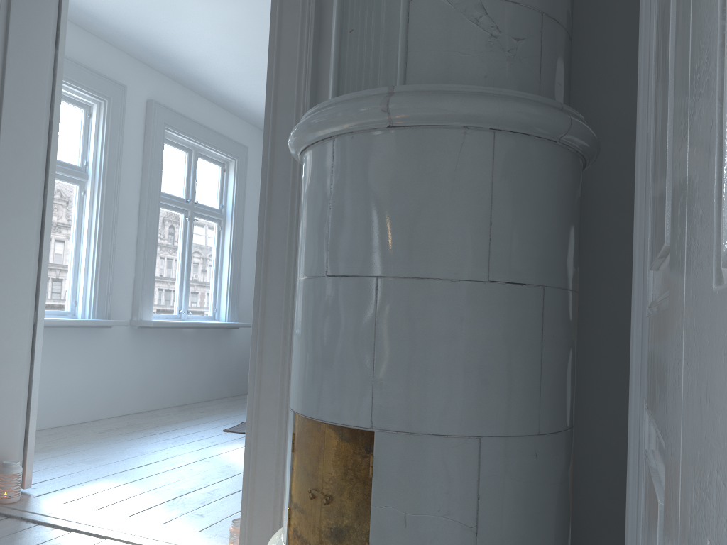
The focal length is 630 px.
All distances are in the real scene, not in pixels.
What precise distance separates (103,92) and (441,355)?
419 cm

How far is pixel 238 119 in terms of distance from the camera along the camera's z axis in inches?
249

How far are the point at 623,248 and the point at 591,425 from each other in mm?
495

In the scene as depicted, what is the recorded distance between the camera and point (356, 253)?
1339 millimetres

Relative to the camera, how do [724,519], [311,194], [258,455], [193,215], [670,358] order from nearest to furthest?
[724,519], [670,358], [311,194], [258,455], [193,215]

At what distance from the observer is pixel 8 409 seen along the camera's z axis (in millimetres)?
2716

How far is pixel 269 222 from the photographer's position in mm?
2084

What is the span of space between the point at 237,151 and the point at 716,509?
628cm

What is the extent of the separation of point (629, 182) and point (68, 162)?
13.1 feet

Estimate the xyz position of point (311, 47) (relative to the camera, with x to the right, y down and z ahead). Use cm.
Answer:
(-17, -78, 207)

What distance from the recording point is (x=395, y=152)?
51.7 inches

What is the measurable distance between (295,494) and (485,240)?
2.36 feet

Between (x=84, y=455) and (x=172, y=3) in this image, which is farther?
(x=172, y=3)

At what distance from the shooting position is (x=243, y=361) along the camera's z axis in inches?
258

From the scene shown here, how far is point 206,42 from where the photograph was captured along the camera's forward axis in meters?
4.60

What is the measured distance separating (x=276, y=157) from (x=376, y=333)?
39.3 inches

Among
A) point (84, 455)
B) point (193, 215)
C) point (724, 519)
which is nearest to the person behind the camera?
point (724, 519)

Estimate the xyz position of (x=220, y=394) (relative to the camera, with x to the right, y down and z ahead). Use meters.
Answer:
(-1.40, 1.08, 6.17)

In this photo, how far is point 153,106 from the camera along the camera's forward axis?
5073 millimetres

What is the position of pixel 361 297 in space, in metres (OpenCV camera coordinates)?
(0.00, 0.03, 1.32)

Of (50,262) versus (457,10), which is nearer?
(457,10)

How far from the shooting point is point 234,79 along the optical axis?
532 cm

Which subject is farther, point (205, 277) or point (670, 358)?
point (205, 277)
